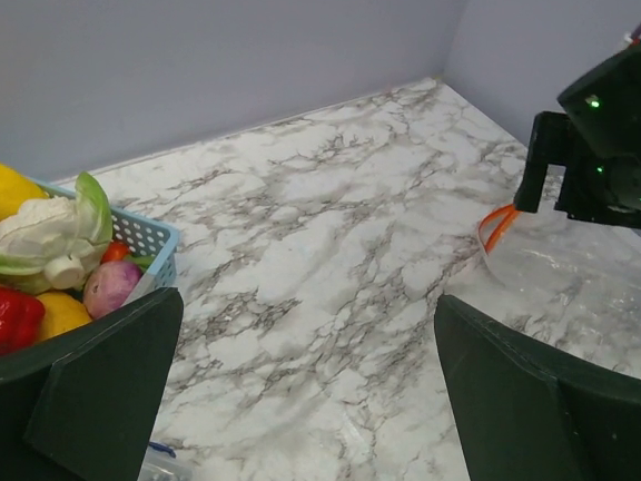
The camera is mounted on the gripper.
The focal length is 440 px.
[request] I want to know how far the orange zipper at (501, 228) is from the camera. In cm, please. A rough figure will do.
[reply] Estimated at 64 cm.
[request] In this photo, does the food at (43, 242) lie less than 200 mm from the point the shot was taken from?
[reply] No
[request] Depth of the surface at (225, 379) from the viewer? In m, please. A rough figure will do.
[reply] It's 0.47 m away.
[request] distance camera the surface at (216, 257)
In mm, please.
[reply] Depth: 570 mm.
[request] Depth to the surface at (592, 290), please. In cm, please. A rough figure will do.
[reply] It's 62 cm away.
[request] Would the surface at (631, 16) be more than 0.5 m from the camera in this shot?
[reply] Yes
